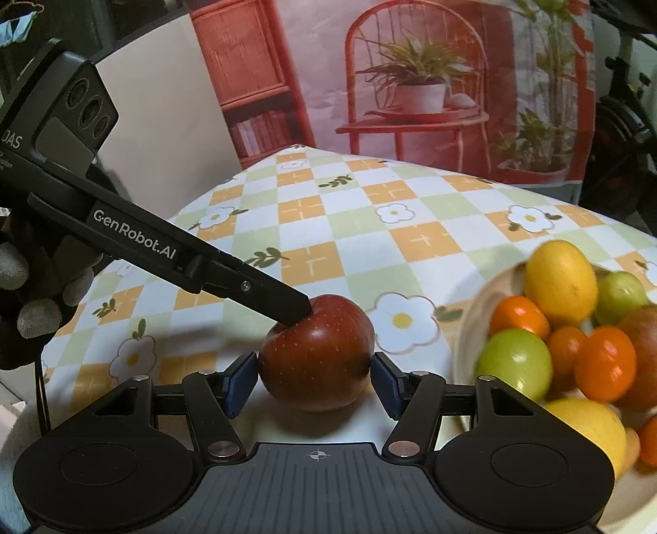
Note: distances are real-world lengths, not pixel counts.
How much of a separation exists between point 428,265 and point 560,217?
0.626 ft

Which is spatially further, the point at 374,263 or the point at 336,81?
the point at 336,81

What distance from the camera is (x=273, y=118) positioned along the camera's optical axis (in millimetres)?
695

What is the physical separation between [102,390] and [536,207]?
19.32 inches

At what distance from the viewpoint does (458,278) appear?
0.230 metres

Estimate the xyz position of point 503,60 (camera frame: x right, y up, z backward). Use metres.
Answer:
(0.533, 0.643, -0.561)

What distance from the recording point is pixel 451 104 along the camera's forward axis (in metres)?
0.673

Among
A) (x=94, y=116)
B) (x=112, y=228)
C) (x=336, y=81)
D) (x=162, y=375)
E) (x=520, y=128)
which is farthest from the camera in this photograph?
(x=520, y=128)

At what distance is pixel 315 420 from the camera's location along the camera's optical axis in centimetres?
17.3

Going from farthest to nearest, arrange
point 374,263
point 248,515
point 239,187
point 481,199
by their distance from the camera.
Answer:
point 239,187, point 481,199, point 374,263, point 248,515

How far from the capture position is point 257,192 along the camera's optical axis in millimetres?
430

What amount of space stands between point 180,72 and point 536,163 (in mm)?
1272

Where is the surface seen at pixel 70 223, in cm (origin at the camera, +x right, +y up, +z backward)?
(-8.3, 2.2, -7.8)

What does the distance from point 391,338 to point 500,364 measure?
0.285ft

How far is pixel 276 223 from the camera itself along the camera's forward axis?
349mm

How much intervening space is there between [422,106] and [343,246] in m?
0.650

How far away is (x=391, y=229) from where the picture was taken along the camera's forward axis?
296 mm

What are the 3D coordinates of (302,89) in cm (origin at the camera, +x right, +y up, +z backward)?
(-3.2, 49.6, -65.1)

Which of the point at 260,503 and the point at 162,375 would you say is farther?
the point at 162,375

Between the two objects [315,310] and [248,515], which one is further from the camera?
[315,310]

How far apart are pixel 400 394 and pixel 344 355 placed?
35 millimetres

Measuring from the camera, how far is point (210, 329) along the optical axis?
246 mm

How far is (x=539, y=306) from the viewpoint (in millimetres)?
155
